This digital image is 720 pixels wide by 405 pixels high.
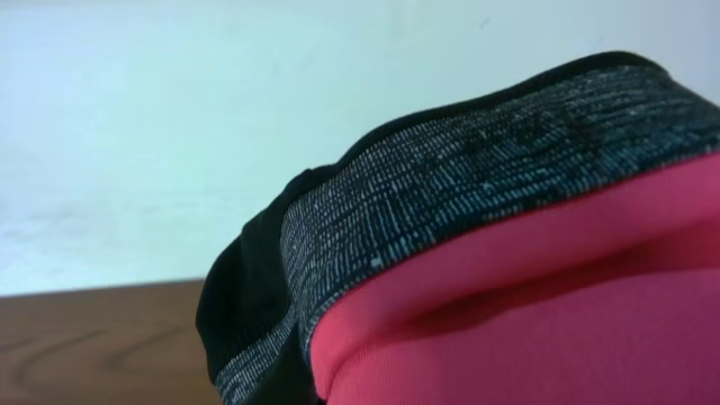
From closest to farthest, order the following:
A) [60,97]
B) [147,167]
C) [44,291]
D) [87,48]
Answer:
[87,48] → [60,97] → [147,167] → [44,291]

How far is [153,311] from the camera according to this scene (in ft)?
1.552

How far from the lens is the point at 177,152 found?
1.153 feet

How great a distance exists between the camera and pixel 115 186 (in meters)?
0.376

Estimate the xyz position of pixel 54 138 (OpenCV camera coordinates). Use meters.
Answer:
(-0.279, -0.057, 0.333)

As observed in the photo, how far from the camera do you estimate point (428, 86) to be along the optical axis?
0.320m

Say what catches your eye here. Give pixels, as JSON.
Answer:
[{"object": "grey waistband", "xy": [473, 179]}]

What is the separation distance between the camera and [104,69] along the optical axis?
0.957 ft

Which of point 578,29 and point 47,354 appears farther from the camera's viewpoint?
point 47,354

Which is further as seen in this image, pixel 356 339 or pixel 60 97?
pixel 60 97

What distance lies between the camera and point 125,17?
26.6 cm

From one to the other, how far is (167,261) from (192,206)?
0.116 m

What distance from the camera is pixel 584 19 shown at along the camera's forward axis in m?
0.289

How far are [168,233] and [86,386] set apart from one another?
0.193 meters

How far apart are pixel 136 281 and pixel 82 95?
28.5 cm

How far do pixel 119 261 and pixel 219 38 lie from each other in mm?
335

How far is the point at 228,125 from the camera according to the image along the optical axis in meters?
0.335

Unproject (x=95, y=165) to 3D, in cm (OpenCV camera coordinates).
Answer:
(-25.8, -3.4, 35.6)
